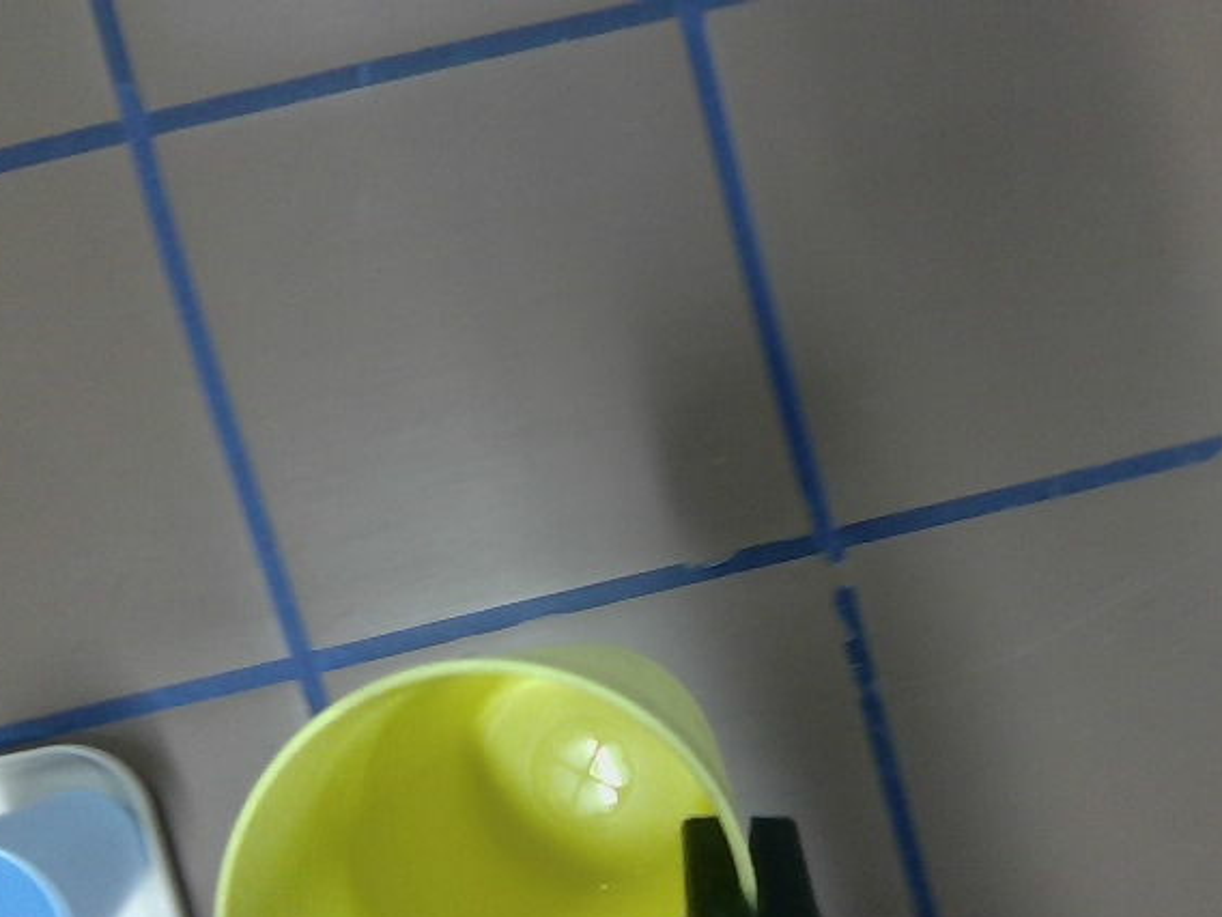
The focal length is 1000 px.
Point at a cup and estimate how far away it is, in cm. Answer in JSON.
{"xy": [472, 819], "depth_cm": 20.9}
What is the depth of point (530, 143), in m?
0.424
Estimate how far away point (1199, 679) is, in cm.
45.2
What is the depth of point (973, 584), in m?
0.446
